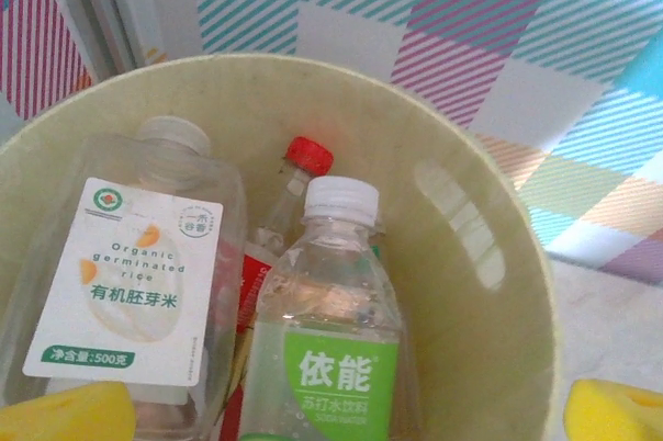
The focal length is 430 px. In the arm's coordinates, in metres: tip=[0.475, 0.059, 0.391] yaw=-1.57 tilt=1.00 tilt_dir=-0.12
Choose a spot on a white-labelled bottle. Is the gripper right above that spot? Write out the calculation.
White-labelled bottle: pixel (126, 294)
Where the gripper would land: (314, 437)
Offset right in the image ≈ -0.078 m
Offset up in the image ≈ 0.054 m
Image right, in the arm's axes = (cos(yaw), sin(yaw)) = (cos(-1.57), sin(-1.57)) = (0.001, -1.000)
Image up, in the arm's axes = (-sin(yaw), cos(yaw)) = (1.000, 0.001)
Move = offset right × image right + offset up × image up = -0.078 × (0.001, -1.000) + 0.054 × (1.000, 0.001) = (0.054, 0.078) m
Target = tip + move = (0.475, 0.059) + (0.054, 0.078) = (0.529, 0.137) m
Distance to move = √(0.054² + 0.078²) = 0.095 m
Lined up (within 0.02 m)? 0.095 ≥ 0.02, so no
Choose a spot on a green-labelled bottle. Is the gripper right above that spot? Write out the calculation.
Green-labelled bottle: pixel (330, 350)
Where the gripper would land: (314, 437)
Offset right in the image ≈ 0.004 m
Offset up in the image ≈ 0.028 m
Image right, in the arm's axes = (cos(yaw), sin(yaw)) = (cos(-1.57), sin(-1.57)) = (0.001, -1.000)
Image up, in the arm's axes = (-sin(yaw), cos(yaw)) = (1.000, 0.001)
Move = offset right × image right + offset up × image up = 0.004 × (0.001, -1.000) + 0.028 × (1.000, 0.001) = (0.028, -0.004) m
Target = tip + move = (0.475, 0.059) + (0.028, -0.004) = (0.503, 0.055) m
Distance to move = √(0.028² + (-0.004)²) = 0.028 m
Lined up (within 0.02 m)? 0.028 ≥ 0.02, so no
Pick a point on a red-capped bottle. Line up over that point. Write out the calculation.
Red-capped bottle: pixel (308, 155)
Where the gripper would land: (314, 437)
Offset right in the image ≈ -0.003 m
Offset up in the image ≈ 0.174 m
Image right, in the arm's axes = (cos(yaw), sin(yaw)) = (cos(-1.57), sin(-1.57)) = (0.001, -1.000)
Image up, in the arm's axes = (-sin(yaw), cos(yaw)) = (1.000, 0.001)
Move = offset right × image right + offset up × image up = -0.003 × (0.001, -1.000) + 0.174 × (1.000, 0.001) = (0.174, 0.003) m
Target = tip + move = (0.475, 0.059) + (0.174, 0.003) = (0.649, 0.062) m
Distance to move = √(0.174² + 0.003²) = 0.174 m
Lined up before moving (within 0.02 m)? 0.174 ≥ 0.02, so no
